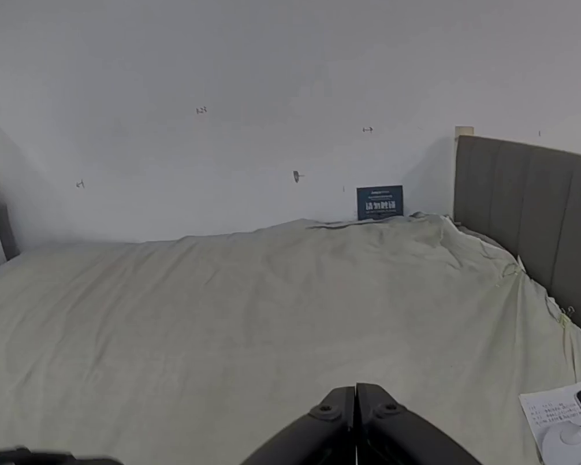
Depth comparison of pixel (350,223) and pixel (510,183): the farther is pixel (350,223).
The estimated depth of pixel (327,174) from the camera is 121 centimetres.
A string stretched from pixel (158,146) to pixel (529,55) would measure 154 centimetres.
The camera depth at pixel (158,146) is 124 centimetres.
For pixel (454,394) versus pixel (529,55), the deeper object is pixel (529,55).
The straight-line distance between pixel (227,140) and pixel (510,183) is 97 centimetres.
